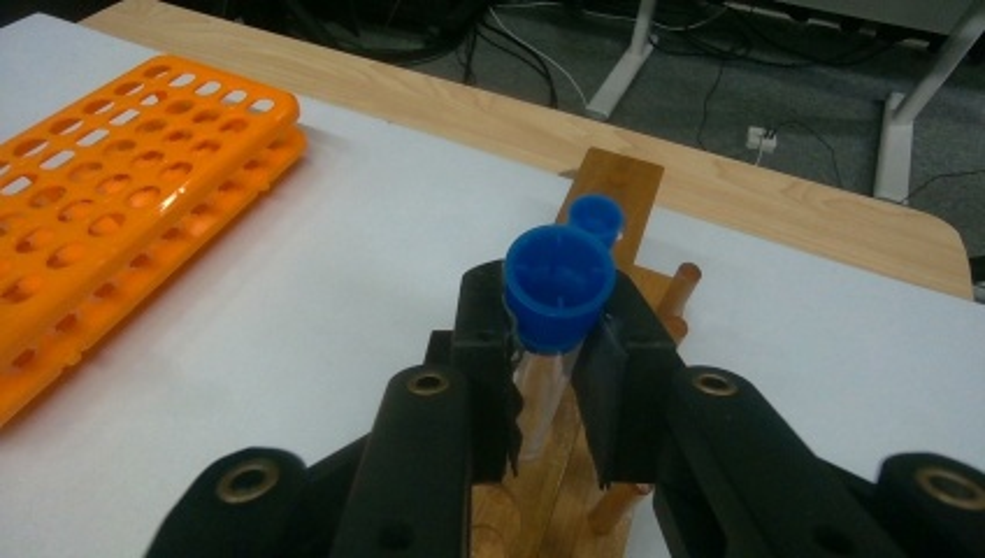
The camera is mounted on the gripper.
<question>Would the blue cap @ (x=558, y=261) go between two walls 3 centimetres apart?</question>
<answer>Yes</answer>
